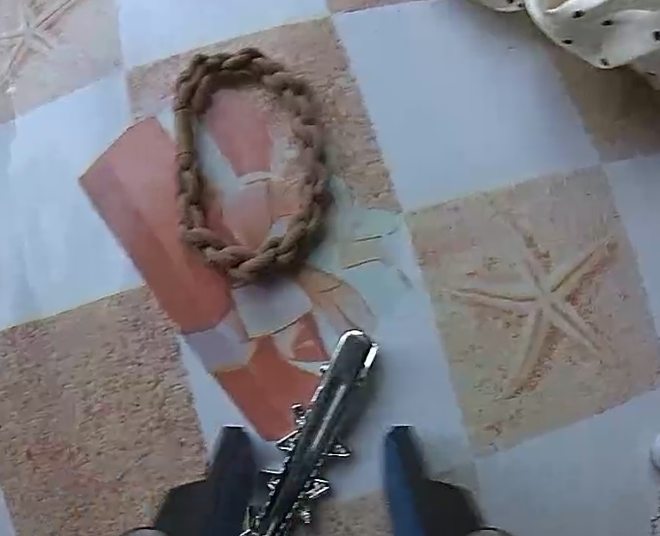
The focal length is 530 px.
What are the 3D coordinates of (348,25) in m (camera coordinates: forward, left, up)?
(0.149, -0.006, 0.074)

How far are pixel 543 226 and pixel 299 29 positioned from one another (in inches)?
3.57

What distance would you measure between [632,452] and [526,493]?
0.114 ft

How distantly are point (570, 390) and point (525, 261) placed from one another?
37 mm

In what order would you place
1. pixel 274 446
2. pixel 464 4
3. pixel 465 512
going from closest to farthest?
pixel 465 512
pixel 274 446
pixel 464 4

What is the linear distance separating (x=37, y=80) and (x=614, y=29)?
0.168 m

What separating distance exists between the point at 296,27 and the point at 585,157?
94 millimetres

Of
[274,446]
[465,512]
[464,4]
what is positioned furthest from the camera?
[464,4]

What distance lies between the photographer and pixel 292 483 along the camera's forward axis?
0.119 metres

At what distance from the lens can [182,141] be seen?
13.6cm

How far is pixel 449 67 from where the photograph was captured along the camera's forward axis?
147mm

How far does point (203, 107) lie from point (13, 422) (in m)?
0.103

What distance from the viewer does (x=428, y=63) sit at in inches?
5.79

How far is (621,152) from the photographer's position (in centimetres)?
14.3

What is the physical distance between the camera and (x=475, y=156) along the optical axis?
5.56 inches

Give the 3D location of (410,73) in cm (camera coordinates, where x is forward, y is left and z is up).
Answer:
(14.6, -2.3, 5.7)

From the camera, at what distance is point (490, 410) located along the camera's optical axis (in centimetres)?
12.8

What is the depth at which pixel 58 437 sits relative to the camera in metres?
0.123

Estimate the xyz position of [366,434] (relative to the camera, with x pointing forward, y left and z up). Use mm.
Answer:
(126, -9, -41)

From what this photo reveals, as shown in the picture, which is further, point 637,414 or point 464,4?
point 464,4

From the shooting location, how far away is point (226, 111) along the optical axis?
5.60 inches

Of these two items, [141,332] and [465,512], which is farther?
[141,332]

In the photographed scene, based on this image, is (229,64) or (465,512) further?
(229,64)
